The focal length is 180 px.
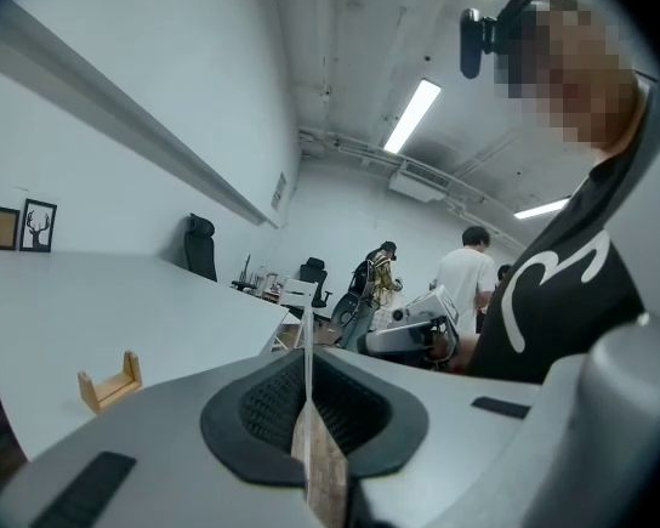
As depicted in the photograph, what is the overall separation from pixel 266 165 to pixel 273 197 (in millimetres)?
603

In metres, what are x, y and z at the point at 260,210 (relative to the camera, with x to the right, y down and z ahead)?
(-0.872, -0.683, 2.155)

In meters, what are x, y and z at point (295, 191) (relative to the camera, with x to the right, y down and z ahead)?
(-0.635, -1.385, 3.278)

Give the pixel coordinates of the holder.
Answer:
(108,382)

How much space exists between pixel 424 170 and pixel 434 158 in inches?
14.00

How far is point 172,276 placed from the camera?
73.9 centimetres

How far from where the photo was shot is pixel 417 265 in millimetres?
3399

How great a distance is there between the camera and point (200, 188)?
1171 mm

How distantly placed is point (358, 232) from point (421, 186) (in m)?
1.350

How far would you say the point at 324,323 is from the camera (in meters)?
3.195

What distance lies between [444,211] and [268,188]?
11.093ft

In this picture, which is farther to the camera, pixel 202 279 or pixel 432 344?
pixel 202 279

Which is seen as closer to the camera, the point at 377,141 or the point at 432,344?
the point at 432,344

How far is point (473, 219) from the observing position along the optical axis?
312.5 cm

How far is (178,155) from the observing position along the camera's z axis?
0.839m

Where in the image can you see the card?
(307, 393)

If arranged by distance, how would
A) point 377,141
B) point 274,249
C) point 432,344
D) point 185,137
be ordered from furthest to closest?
1. point 274,249
2. point 377,141
3. point 185,137
4. point 432,344

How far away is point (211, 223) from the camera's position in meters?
1.360

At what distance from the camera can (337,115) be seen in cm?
226.0
